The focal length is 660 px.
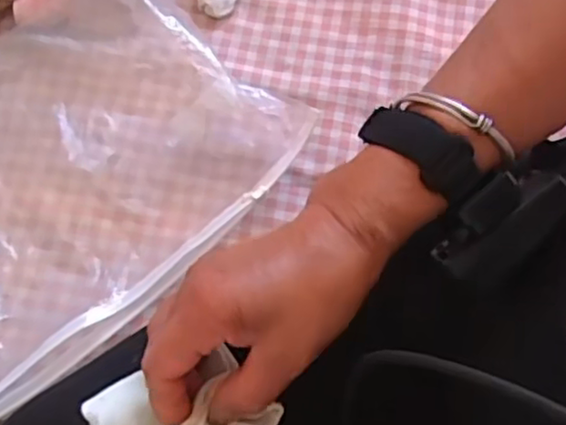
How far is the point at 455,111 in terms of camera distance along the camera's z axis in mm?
307

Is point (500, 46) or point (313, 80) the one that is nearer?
point (500, 46)

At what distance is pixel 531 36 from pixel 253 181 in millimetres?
261

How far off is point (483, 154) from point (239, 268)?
12.8 centimetres

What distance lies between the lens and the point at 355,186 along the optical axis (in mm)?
315

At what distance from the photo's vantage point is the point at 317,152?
52.7 cm

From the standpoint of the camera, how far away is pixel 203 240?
0.486 meters

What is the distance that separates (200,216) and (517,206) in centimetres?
26.4

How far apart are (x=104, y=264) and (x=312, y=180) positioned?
6.73 inches

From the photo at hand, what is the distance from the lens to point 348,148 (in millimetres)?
530

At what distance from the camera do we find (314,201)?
1.070ft

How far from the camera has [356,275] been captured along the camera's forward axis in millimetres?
300

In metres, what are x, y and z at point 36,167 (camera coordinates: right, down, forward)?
(-0.191, -0.035, 0.512)

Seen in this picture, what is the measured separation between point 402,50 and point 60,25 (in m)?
0.279

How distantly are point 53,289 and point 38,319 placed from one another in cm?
2.3

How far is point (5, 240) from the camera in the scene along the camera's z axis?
49.8 cm

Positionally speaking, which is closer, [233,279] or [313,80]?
[233,279]

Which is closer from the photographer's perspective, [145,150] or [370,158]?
[370,158]

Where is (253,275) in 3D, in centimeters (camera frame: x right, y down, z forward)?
(-1.3, 2.8, 30.1)

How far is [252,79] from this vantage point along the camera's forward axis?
1.761ft

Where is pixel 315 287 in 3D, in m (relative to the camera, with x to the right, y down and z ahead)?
(0.015, 0.033, 0.297)
